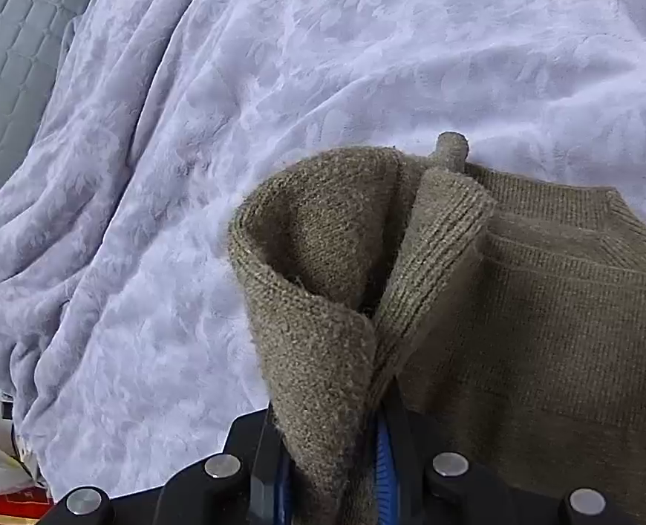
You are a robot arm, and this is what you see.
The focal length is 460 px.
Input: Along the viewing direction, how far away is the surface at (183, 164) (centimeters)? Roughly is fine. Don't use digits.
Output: forty-eight centimetres
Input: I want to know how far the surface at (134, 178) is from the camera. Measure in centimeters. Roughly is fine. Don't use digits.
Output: sixty-one centimetres
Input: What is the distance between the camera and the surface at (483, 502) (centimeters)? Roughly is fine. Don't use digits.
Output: seven centimetres
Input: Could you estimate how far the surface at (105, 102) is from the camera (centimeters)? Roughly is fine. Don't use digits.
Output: fifty-eight centimetres
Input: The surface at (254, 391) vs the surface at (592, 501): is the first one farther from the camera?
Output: yes
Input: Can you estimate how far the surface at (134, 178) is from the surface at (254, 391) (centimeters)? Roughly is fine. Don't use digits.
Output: forty centimetres
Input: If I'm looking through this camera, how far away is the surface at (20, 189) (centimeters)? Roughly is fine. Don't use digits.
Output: sixty-seven centimetres
